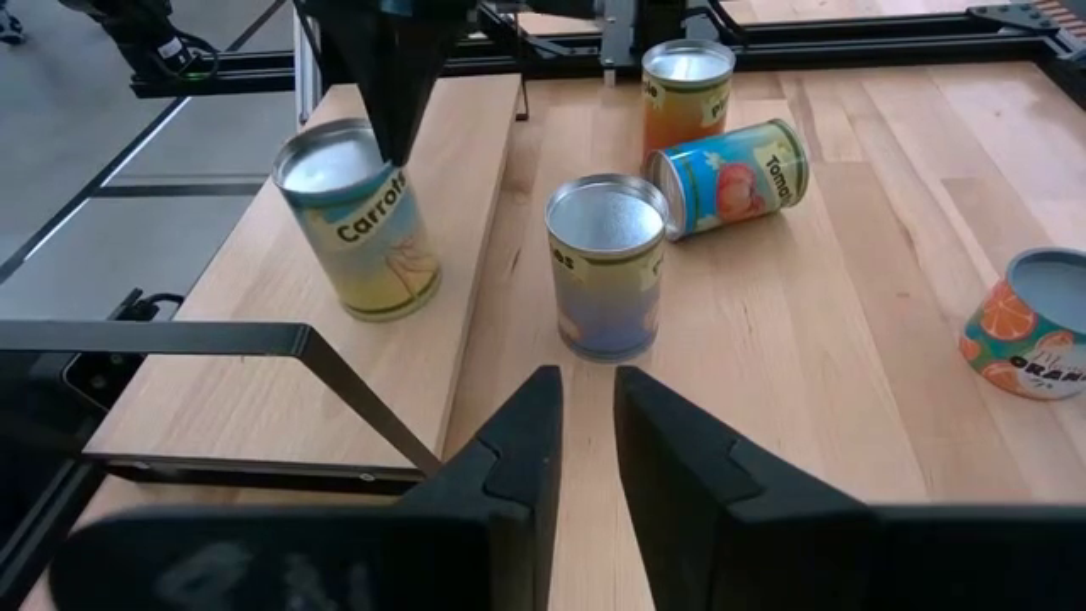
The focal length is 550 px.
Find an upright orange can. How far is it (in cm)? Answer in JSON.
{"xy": [688, 85], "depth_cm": 38.8}
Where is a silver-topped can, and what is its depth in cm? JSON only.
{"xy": [603, 262], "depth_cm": 28.8}
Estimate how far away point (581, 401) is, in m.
0.339
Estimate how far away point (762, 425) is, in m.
0.316
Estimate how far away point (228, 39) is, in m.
2.754
